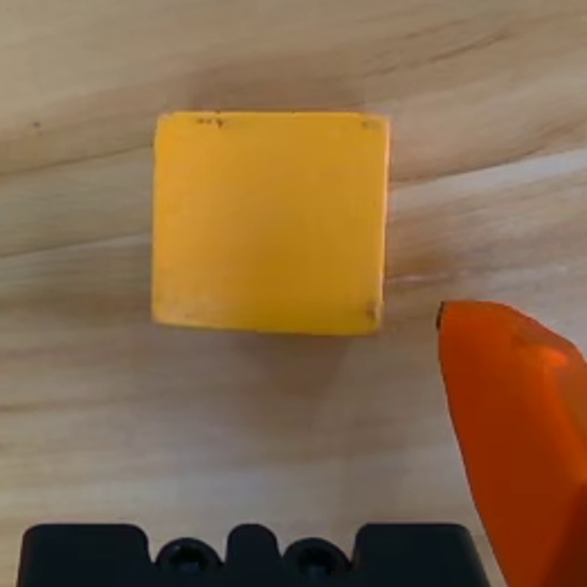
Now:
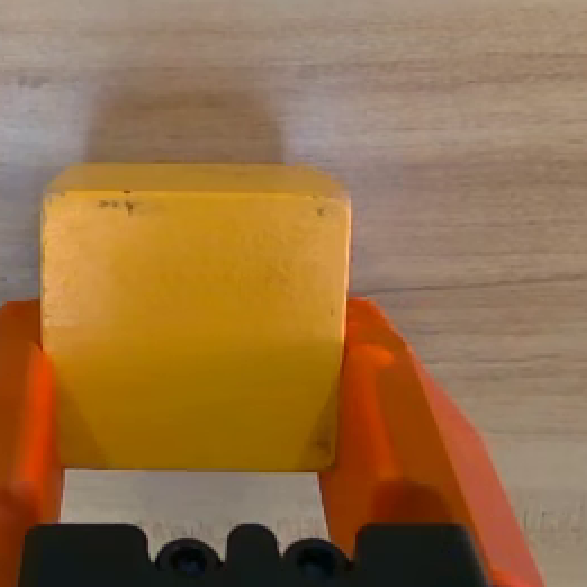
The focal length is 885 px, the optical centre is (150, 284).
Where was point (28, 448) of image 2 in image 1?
on the gripper
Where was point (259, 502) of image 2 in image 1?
out of view
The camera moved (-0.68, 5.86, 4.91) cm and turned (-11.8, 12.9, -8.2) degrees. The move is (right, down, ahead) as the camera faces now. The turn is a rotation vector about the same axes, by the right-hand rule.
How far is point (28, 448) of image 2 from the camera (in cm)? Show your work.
Match in image 1: it moves with the camera, so can't triangulate
Estimated depth ≈ 10.5 cm
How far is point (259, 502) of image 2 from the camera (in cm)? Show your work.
Match in image 1: out of view, so can't triangulate
Estimated depth ≈ 18.5 cm
